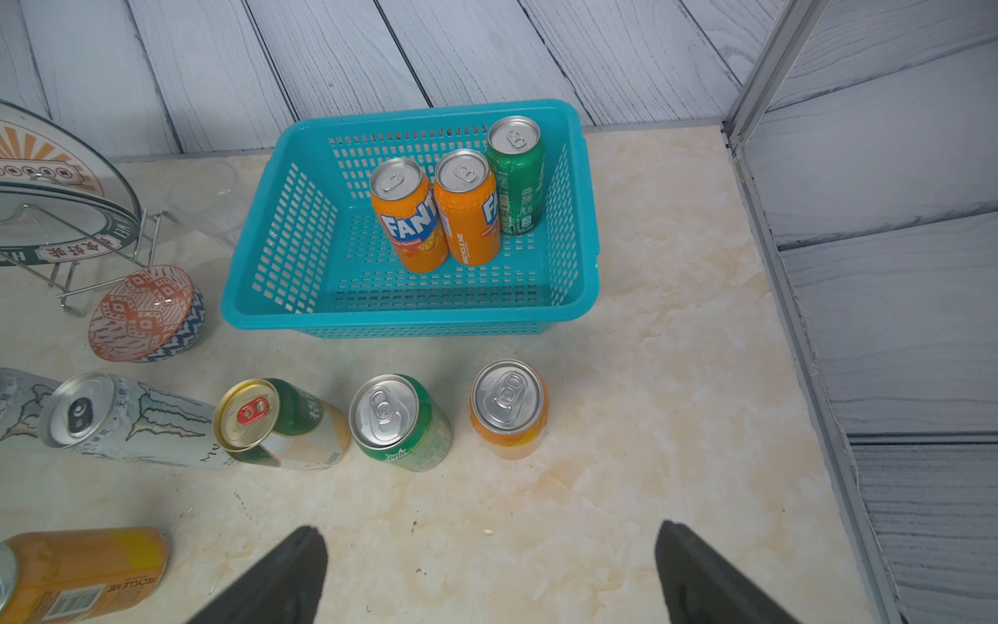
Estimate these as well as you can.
1. Is the right half of the image free of the part of the teal basket @ (320,278)?
A: no
B: yes
B: yes
2. If a level laser beam moves downward across the image from its top, which of the orange can @ (465,180) or the white can @ (109,417) does it cross first?
A: the orange can
B: the white can
A: the orange can
3. Which way, right or left in the image, would the white can @ (109,417) be shoved if the orange can @ (465,180) were pushed straight into it?
A: right
B: left
B: left
4. Gust hitting the white can @ (109,417) on its centre-facing side: would it move left or right in the photo?
A: right
B: left
B: left
